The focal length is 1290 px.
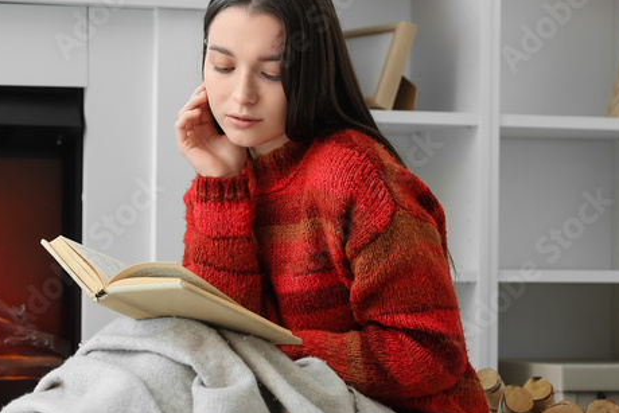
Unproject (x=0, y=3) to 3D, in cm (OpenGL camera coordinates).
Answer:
(-53, 35, -218)

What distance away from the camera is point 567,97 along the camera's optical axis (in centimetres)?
288

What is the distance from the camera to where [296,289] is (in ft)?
5.34

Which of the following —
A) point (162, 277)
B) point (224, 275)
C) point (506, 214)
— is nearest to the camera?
point (162, 277)

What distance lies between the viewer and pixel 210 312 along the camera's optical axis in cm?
144

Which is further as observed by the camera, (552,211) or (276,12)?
(552,211)

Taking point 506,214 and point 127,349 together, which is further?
point 506,214

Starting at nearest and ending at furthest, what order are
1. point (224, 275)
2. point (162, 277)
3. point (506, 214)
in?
point (162, 277) < point (224, 275) < point (506, 214)

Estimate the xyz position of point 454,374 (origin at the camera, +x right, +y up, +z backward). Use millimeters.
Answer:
(174, -203, -1563)

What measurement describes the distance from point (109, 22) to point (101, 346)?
0.87 m

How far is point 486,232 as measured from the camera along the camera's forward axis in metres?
2.48

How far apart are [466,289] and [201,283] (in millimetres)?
1168

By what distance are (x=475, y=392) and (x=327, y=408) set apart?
0.82 ft

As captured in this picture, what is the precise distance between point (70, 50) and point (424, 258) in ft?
3.04

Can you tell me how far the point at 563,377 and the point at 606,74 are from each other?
31.3 inches

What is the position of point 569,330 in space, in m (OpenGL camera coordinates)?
(0.56, -0.27, -2.85)

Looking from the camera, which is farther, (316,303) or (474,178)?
(474,178)

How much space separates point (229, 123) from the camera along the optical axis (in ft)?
5.37

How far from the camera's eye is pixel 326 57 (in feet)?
5.39

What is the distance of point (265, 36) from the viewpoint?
1.62 metres

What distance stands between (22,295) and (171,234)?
30 centimetres

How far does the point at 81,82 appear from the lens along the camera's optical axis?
87.4 inches

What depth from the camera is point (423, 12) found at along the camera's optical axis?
274 centimetres
